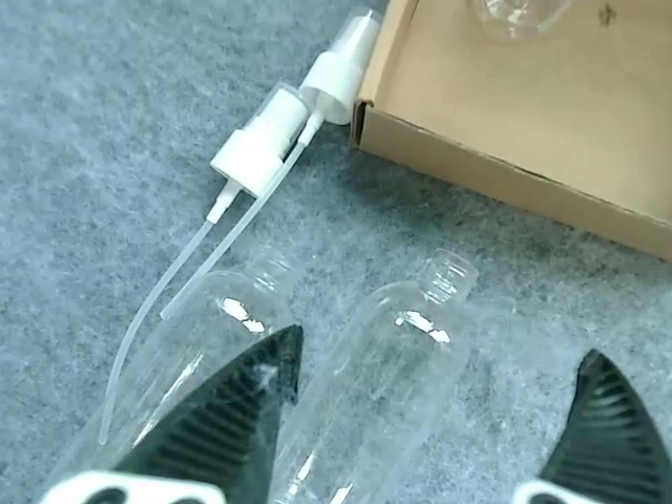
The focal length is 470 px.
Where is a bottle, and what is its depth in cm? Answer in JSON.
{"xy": [364, 414], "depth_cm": 18.0}
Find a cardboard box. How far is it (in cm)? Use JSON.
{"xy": [551, 125], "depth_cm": 19.3}
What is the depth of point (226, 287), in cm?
18.4
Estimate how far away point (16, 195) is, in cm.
18.6
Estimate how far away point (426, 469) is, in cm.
17.9
